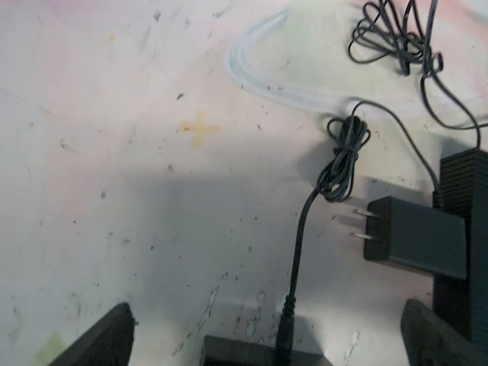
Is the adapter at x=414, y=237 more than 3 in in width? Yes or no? no
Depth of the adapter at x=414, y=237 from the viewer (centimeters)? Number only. 15
